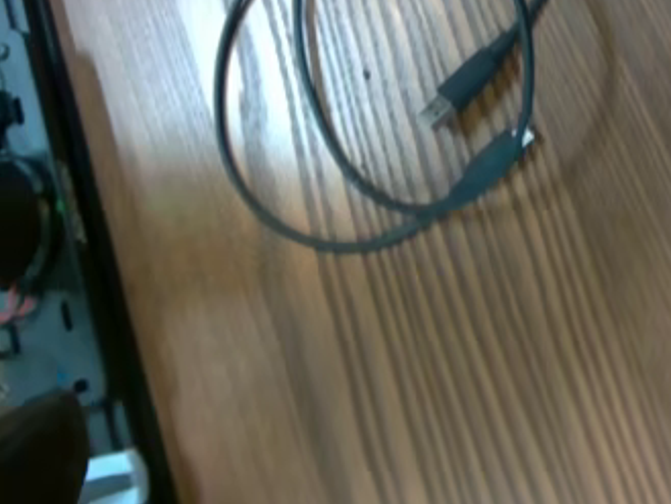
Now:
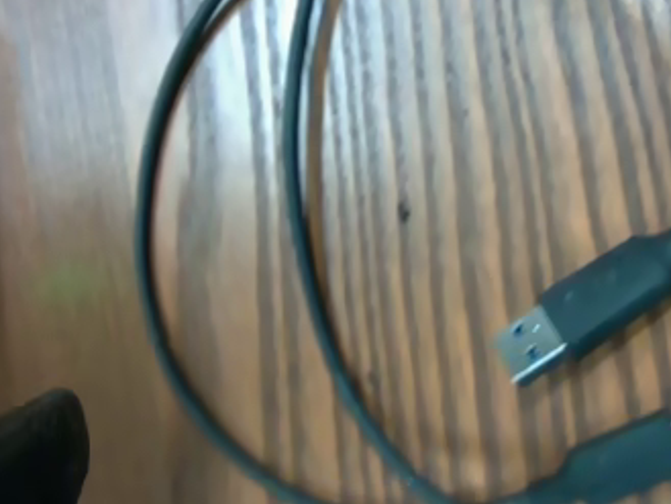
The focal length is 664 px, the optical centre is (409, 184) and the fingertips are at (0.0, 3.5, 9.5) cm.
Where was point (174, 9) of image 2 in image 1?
out of view
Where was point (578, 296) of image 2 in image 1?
[455, 82]
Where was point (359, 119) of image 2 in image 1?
[336, 32]
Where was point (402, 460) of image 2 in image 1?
[384, 197]
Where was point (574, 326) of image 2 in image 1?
[455, 95]
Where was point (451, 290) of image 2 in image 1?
[398, 107]
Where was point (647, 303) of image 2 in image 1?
[488, 77]
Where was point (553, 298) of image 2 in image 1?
[445, 87]
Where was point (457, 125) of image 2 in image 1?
[387, 23]
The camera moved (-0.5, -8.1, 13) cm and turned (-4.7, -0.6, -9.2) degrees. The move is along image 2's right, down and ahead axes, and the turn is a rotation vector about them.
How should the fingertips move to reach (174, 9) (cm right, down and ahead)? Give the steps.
Same point in image 1: out of view, so can't triangulate
Depth ≈ 18.9 cm
Right of the camera = (x - centre x) × depth / focal length = (174 - 409) × 18.9 / 664 = -6.7 cm
Down from the camera = (y - centre y) × depth / focal length = (9 - 184) × 18.9 / 664 = -5.0 cm
From the fingertips = (right, down, depth) - fingertips = (-6.7, -5.0, 18.9) - (0.0, 3.5, 9.5) = (-6.7, -8.5, 9.4) cm
Between the fingers? no
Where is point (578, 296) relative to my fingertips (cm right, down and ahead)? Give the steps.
Same point in image 1: (455, 82)
Lens distortion: small
With the camera's turn undone = (455, 82) rotated by (4.7, 0.6, 9.2) degrees = (483, 35)
Disparity in y = 35 - 296 = -261 px
Pixels from centre = 35 - 184 = -149 px
Depth = (focal length × move down - pixels from centre × move ahead) / disparity = (664 × (-8.1) - (-149) × 13) / (-261) = (-5378.4 - (-1937)) / (-261) = -3441.4 / (-261) = 13.2 cm
Right of the camera = (x - centre x) × depth / focal length = (578 - 409) × 13.2 / 664 = 3.4 cm
Down from the camera = (y - centre y) × depth / focal length = (296 - 184) × 13.2 / 664 = 2.2 cm
From the fingertips = (right, down, depth) - fingertips = (3.4, 2.2, 13.2) - (0.0, 3.5, 9.5) = (3.4, -1.3, 3.7) cm
Between the fingers? no
